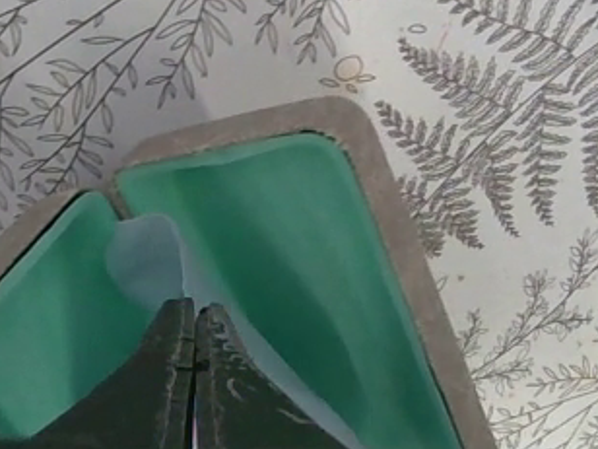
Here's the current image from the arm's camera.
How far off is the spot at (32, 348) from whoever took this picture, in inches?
around 6.3 inches
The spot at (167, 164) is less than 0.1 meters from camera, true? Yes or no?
no
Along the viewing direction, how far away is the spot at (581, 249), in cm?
around 26.1 centimeters
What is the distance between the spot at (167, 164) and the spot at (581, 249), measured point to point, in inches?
around 6.0 inches
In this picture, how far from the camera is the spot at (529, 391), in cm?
around 27.5 centimeters
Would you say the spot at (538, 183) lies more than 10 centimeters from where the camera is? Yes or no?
yes
